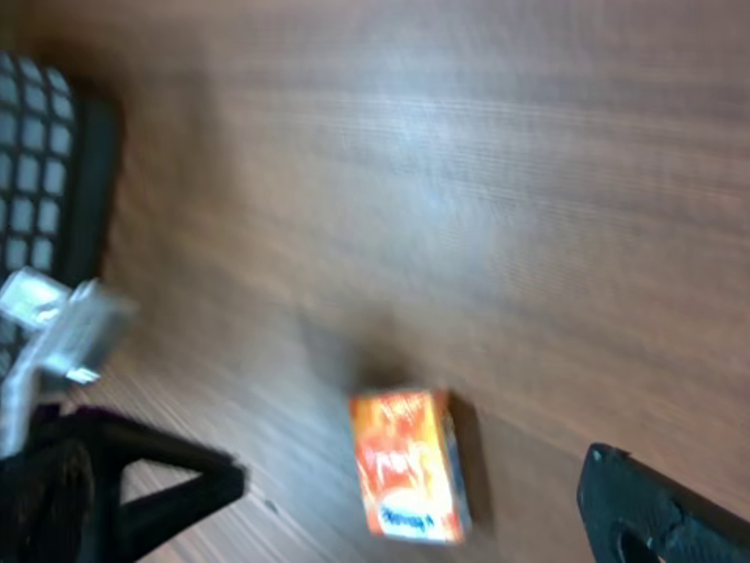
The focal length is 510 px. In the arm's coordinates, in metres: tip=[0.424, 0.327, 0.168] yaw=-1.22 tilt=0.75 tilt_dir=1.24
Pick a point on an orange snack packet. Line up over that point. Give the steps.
Orange snack packet: at (405, 437)
Spot straight below the gripper: (559, 361)
Offset right in the image ≈ -0.067 m
Offset up in the image ≈ -0.041 m
Image right, in the arm's axes = (cos(yaw), sin(yaw)) = (cos(-1.22), sin(-1.22)) = (0.344, -0.939)
Image up, in the arm's axes = (-sin(yaw), cos(yaw)) = (0.939, 0.344)
Move = offset right × image right + offset up × image up = -0.067 × (0.344, -0.939) + (-0.041) × (0.939, 0.344) = (-0.062, 0.049) m
Goal = tip + move = (0.424, 0.327) + (-0.062, 0.049) = (0.362, 0.376) m
Length of the move = √((-0.062)² + 0.049²) = 0.079 m
Already lined up (within 0.02 m)? 0.079 ≥ 0.02, so no
